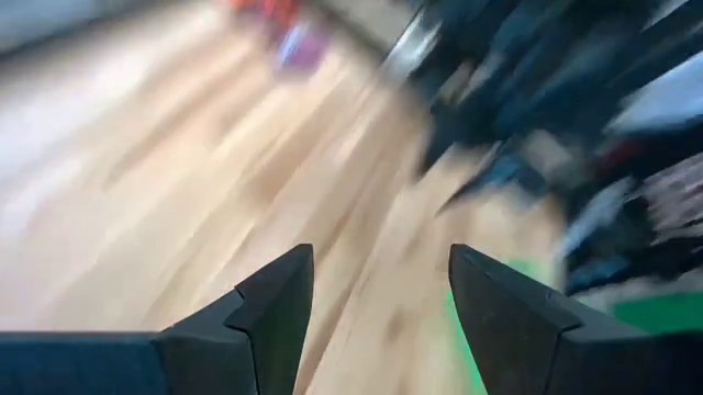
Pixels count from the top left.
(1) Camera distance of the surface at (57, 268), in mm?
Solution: 285 millimeters.
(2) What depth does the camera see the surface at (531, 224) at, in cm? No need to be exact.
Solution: 62 centimeters.
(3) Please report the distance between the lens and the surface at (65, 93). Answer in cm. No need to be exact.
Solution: 35 centimeters.
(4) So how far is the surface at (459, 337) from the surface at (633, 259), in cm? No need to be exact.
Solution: 53 centimeters.
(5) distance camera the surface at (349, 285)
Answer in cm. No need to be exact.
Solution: 40 centimeters.
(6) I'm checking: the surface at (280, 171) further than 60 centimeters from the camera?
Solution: No.
